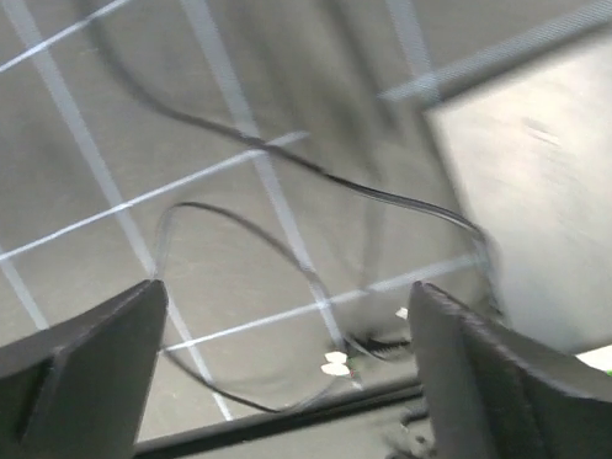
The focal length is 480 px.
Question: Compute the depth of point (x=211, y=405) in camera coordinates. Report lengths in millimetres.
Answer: ~364mm

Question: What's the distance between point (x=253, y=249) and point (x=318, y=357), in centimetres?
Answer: ~9.0cm

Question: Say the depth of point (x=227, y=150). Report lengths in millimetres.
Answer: ~299mm

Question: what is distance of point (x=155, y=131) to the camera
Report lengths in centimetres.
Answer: ~30.2cm

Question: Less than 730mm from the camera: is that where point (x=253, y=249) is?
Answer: yep

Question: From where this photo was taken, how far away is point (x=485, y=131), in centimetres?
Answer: ~27.1cm

